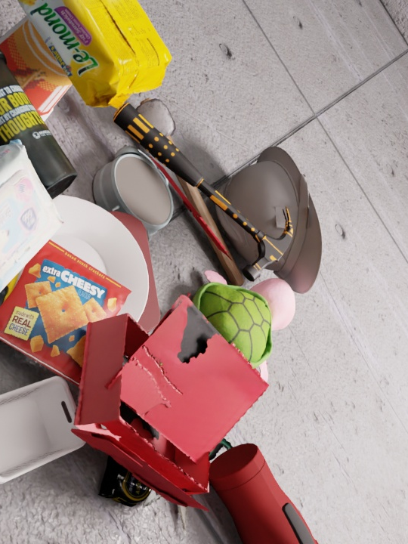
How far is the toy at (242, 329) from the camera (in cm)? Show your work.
Endpoints: (197, 290), (287, 327)
Actual size: about 14.2 cm
Size in pixels = sqrt((287 - 197)^2 + (327 - 290)^2) = 97 px
Focal length: about 690 px
Distance from the camera = focal length * actual size / size in pixels = 690 * 14.2 / 97 = 101.0 cm
